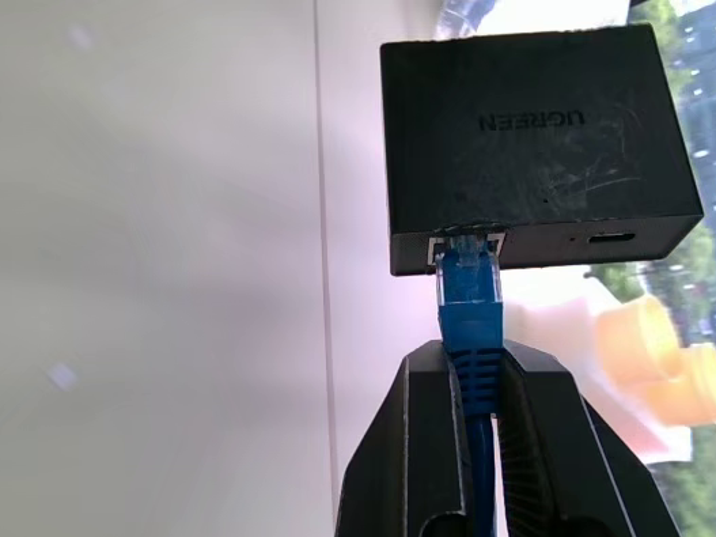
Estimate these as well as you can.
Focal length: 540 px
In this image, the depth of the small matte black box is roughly 97 mm.
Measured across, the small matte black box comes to 53 mm.
